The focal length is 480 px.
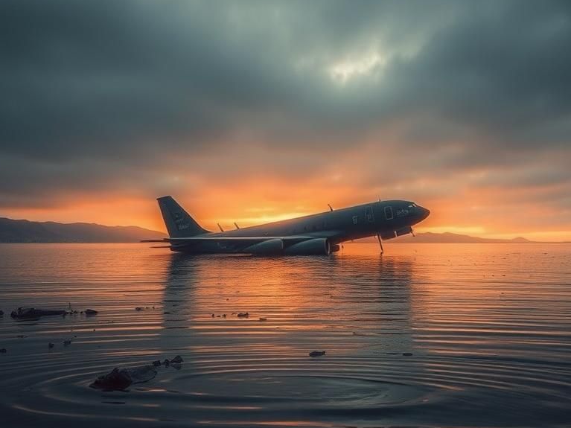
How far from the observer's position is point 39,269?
147ft

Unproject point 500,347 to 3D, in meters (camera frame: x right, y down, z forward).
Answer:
(4.47, 2.79, 9.82)

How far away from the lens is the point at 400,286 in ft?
81.6

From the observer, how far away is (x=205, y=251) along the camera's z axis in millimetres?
75912

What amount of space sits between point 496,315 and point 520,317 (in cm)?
66

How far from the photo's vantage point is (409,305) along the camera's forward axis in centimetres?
1707

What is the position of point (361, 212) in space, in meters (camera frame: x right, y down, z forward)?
(9.73, -0.13, 61.40)

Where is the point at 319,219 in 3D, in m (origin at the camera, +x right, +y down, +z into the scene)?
(4.64, 0.76, 64.78)

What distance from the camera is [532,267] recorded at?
145 feet

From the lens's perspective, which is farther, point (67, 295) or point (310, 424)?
point (67, 295)

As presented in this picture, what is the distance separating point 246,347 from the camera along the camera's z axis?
1023 centimetres

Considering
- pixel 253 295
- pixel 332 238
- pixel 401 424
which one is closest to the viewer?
pixel 401 424

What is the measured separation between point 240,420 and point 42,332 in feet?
30.1

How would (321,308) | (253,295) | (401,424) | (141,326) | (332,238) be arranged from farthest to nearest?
(332,238) > (253,295) > (321,308) > (141,326) > (401,424)

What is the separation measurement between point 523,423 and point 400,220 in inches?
2191

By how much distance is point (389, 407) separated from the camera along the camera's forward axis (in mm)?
6089

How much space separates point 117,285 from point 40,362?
20.0 m

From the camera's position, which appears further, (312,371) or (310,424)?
(312,371)

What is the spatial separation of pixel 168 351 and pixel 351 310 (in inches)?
300

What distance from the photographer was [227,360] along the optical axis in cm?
905

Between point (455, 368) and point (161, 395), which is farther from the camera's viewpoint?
point (455, 368)

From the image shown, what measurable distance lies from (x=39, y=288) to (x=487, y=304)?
22.6m

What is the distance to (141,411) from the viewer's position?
615 cm
